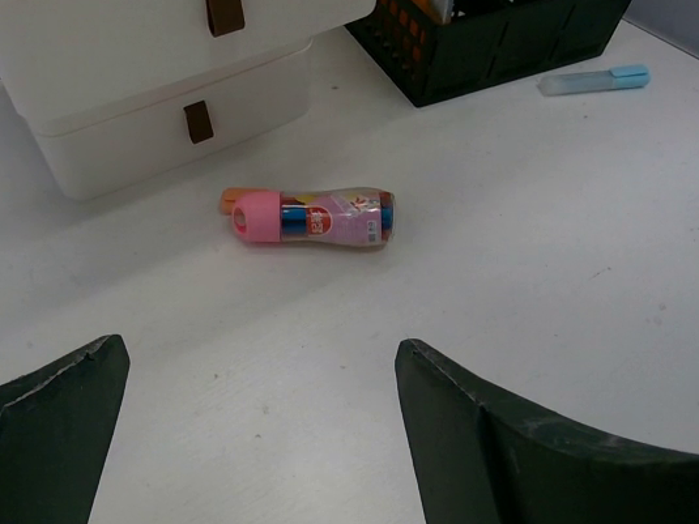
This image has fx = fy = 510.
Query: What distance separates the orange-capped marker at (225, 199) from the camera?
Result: Roughly 45.5 centimeters
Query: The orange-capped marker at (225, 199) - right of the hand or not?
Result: No
